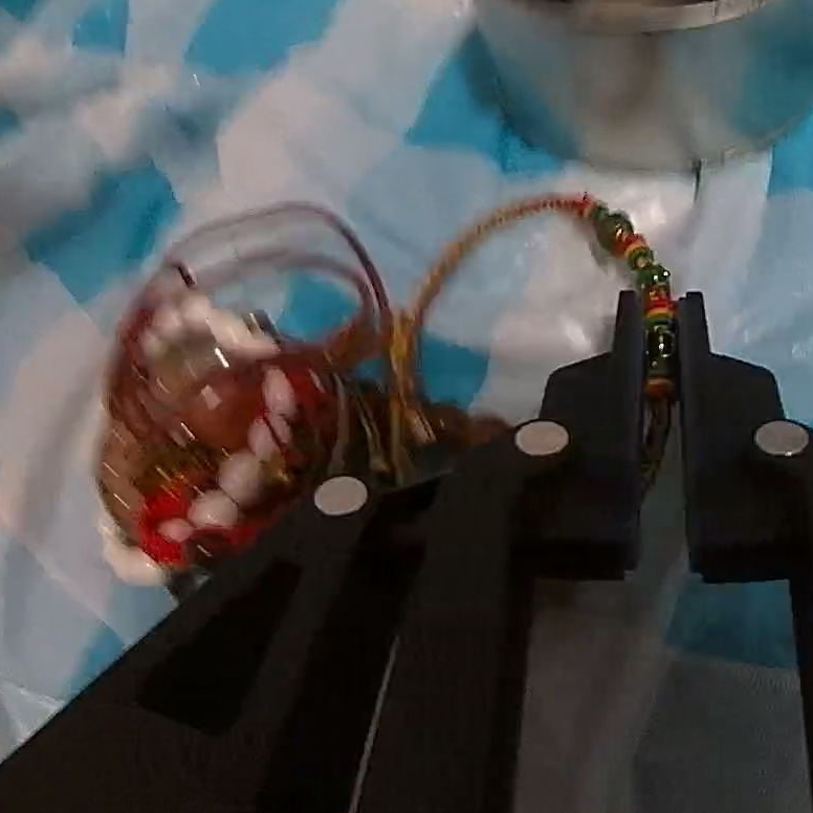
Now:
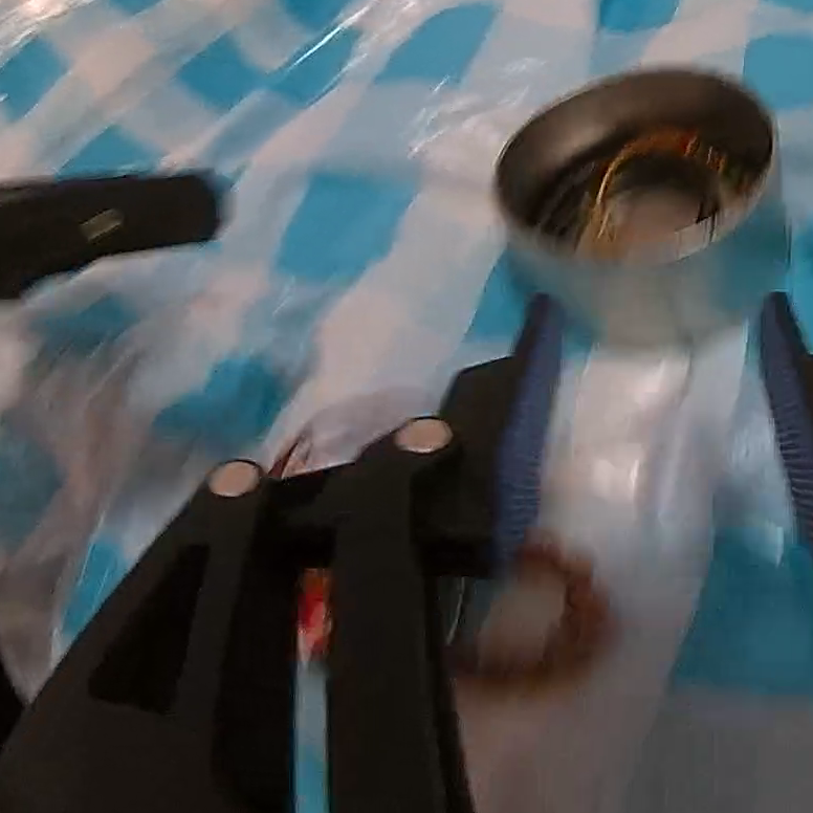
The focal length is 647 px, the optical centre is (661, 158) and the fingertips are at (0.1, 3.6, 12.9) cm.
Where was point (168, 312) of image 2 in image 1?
[57, 113]
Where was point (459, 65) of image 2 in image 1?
out of view
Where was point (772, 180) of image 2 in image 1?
out of view
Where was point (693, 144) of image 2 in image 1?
out of view
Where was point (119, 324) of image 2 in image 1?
[5, 129]
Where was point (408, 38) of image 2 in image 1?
out of view
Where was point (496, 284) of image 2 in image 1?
[449, 76]
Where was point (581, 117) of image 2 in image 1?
out of view
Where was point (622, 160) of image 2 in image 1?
out of view
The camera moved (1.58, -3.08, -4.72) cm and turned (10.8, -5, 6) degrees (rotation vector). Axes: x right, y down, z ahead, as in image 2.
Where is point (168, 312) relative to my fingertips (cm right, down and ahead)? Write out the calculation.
In image 1: (57, 113)
Lens distortion: too large to triangulate
Depth ≈ 23.1 cm
Right of the camera ≈ -23.1 cm
Down from the camera ≈ 7.2 cm
From the fingertips = (right, down, depth) - fingertips = (-23.1, 7.2, 23.1) - (0.1, 3.6, 12.9) = (-23.2, 3.6, 10.2) cm
Between the fingers? no
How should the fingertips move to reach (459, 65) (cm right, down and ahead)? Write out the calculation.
In image 1: out of view, so can't triangulate
Depth ≈ 29.5 cm
Right of the camera ≈ -9.6 cm
Down from the camera ≈ -4.4 cm
From the fingertips = (right, down, depth) - fingertips = (-9.6, -4.4, 29.5) - (0.1, 3.6, 12.9) = (-9.7, -8.0, 16.6) cm
Between the fingers? no
